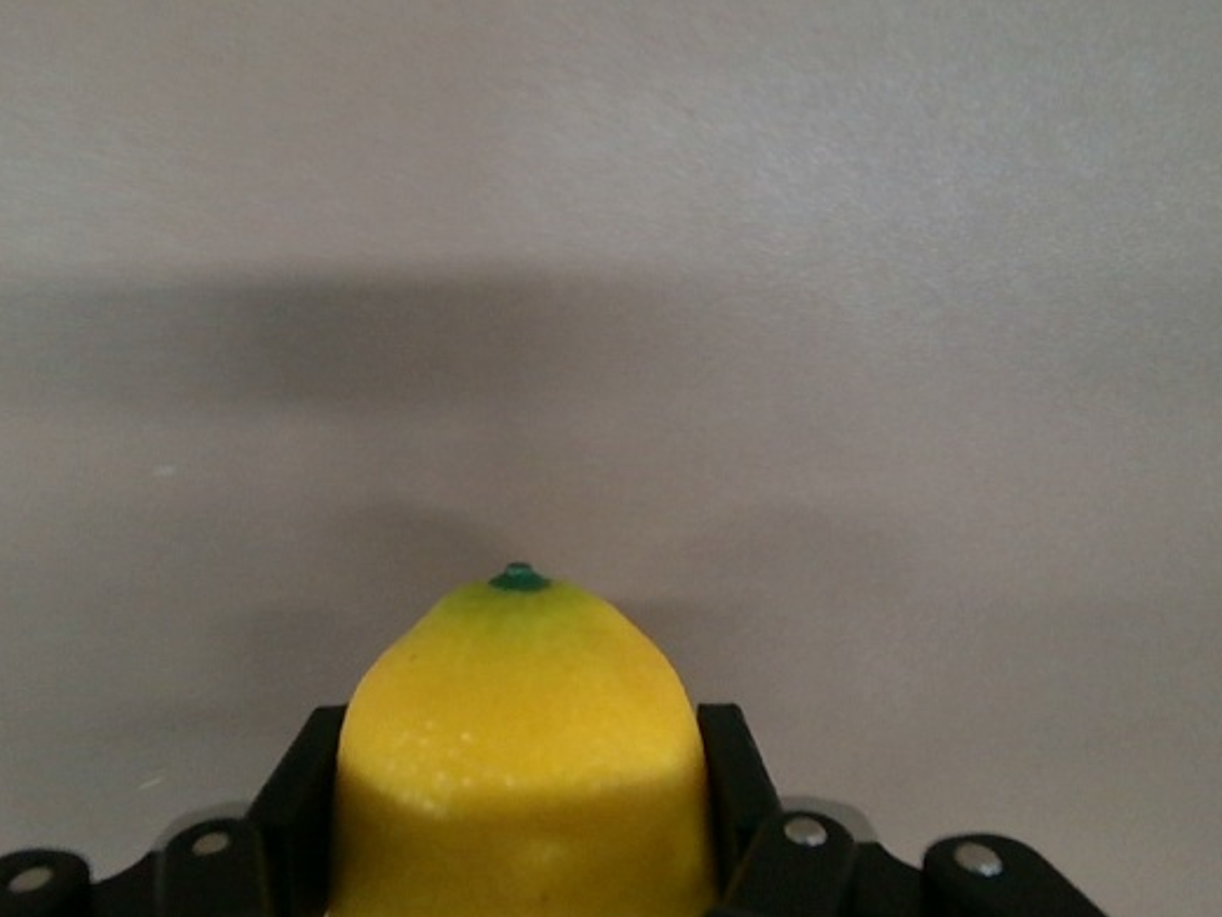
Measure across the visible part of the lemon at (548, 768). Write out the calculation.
Physical size ≈ 5.1 cm
Edges: (338, 768), (704, 768)
Size in the image = 704 - 338 = 366 px
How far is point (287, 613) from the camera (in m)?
0.216
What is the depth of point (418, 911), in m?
0.111
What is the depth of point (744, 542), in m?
0.208
